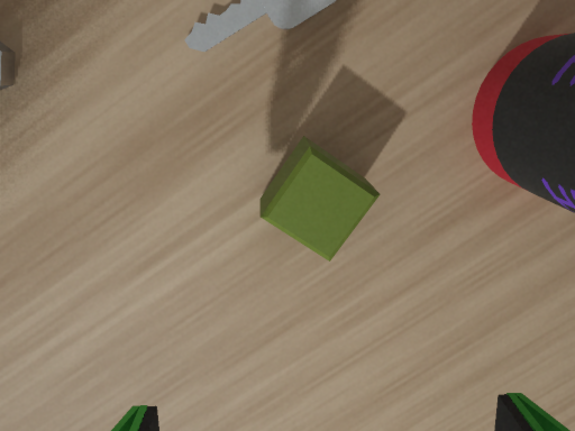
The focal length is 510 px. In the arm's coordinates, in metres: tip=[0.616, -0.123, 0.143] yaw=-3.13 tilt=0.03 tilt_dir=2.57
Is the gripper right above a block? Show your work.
Block: at (317, 199)
Spot straight below the gripper: (304, 296)
Offset right in the image ≈ 0.002 m
Offset up in the image ≈ 0.041 m
Image right, in the arm's axes = (cos(yaw), sin(yaw)) = (cos(-3.13), sin(-3.13)) = (-1.000, -0.012)
Image up, in the arm's axes = (-sin(yaw), cos(yaw)) = (0.012, -1.000)
Move = offset right × image right + offset up × image up = 0.002 × (-1.000, -0.012) + 0.041 × (0.012, -1.000) = (-0.002, -0.041) m
Target = tip + move = (0.616, -0.123) + (-0.002, -0.041) = (0.614, -0.164) m
Distance to move = √((-0.002)² + (-0.041)²) = 0.041 m
Lined up (within 0.02 m)? 0.041 ≥ 0.02, so no
